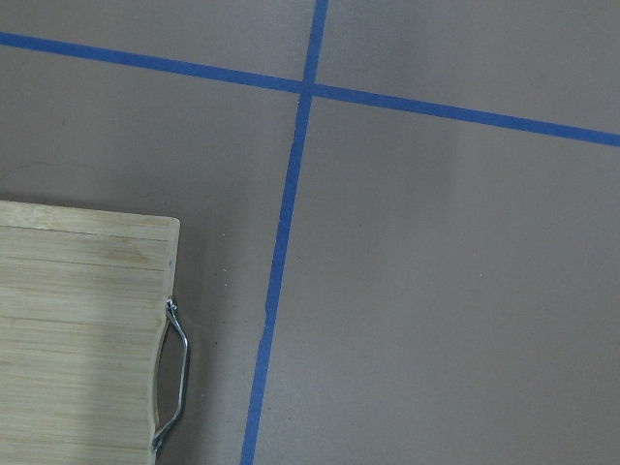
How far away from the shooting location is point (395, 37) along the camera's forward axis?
36.8 cm

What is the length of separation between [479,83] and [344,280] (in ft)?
0.65

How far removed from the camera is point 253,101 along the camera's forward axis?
1.189 ft

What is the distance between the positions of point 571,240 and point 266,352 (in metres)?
0.27

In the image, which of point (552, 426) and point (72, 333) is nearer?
point (72, 333)

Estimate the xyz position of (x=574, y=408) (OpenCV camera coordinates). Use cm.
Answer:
(22.0, 14.7, 37.0)

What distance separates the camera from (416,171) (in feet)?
1.20

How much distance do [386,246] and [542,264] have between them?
0.13m

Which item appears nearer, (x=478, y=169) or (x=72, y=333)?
(x=72, y=333)

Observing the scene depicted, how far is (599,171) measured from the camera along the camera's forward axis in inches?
14.69

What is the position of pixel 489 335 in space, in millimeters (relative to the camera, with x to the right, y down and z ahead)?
(148, 86, 368)

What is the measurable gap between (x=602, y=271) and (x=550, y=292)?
1.86 inches

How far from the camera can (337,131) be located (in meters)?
0.36

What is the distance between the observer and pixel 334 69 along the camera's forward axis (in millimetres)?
366

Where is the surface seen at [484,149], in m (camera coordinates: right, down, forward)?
(0.144, -0.067, 0.369)

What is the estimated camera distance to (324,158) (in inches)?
14.34

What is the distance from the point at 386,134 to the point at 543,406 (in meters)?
0.26

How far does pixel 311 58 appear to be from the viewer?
0.36 metres

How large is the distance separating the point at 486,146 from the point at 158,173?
269 millimetres

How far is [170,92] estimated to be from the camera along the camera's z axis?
36.0 centimetres
